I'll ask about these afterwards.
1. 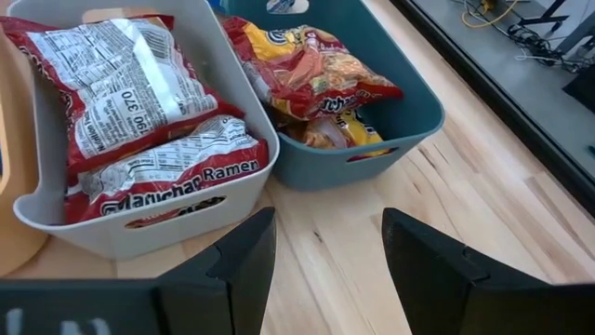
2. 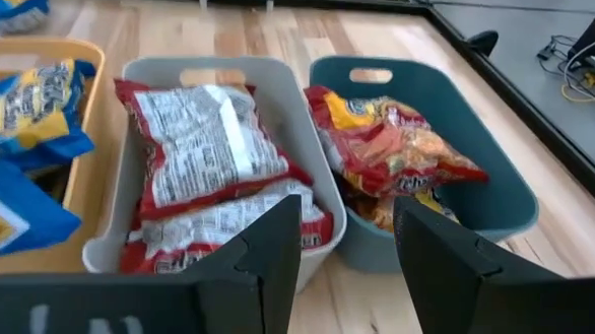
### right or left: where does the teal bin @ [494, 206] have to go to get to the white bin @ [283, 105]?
left

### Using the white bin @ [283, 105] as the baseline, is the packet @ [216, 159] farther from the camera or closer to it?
closer

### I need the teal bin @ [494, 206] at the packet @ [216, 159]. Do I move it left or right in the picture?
left

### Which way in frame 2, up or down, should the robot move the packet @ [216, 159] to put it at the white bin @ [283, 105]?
up

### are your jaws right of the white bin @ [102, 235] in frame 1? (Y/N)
Y

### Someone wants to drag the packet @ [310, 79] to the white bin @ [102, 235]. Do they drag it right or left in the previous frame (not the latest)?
left

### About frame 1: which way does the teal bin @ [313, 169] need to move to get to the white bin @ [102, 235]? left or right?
left

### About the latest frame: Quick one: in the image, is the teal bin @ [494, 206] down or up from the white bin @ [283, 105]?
down

